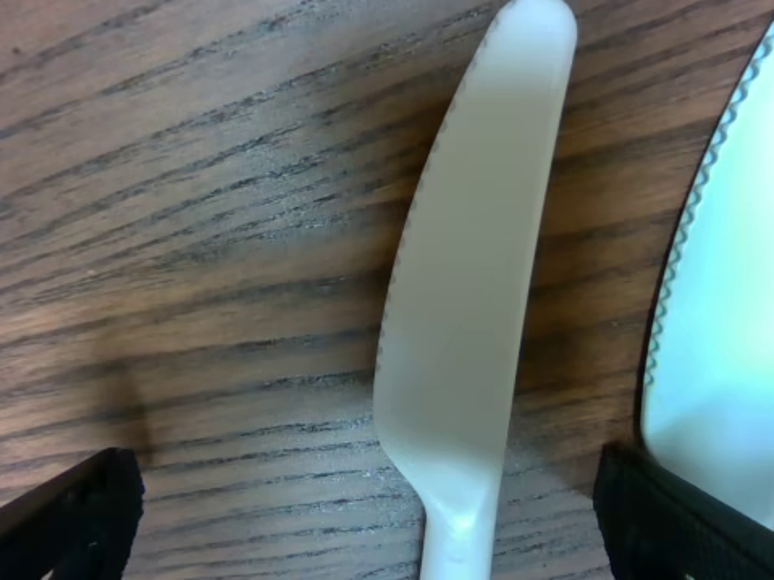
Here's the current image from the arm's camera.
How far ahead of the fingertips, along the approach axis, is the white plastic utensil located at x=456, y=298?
Something like 0.6 cm.

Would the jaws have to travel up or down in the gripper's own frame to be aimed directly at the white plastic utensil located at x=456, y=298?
Shift up.

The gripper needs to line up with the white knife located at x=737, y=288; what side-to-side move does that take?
It's 5.9 cm right.

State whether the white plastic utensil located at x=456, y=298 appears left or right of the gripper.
Right.

